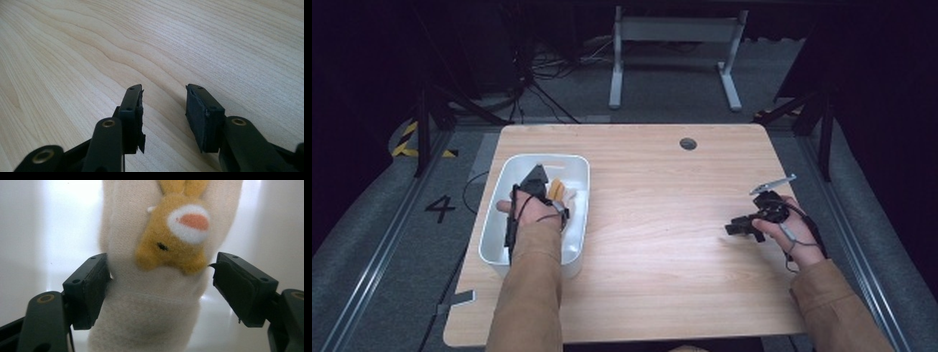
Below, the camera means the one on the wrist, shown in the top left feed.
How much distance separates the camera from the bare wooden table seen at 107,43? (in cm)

Close to 15.9cm.

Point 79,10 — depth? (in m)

I'd say 0.185m.

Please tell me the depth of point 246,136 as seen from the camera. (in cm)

Roughly 6.1cm from the viewpoint.

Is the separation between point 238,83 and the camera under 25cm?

yes

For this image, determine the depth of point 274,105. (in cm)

Roughly 10.6cm from the viewpoint.

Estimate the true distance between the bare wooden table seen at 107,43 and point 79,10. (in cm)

Close to 6.7cm.

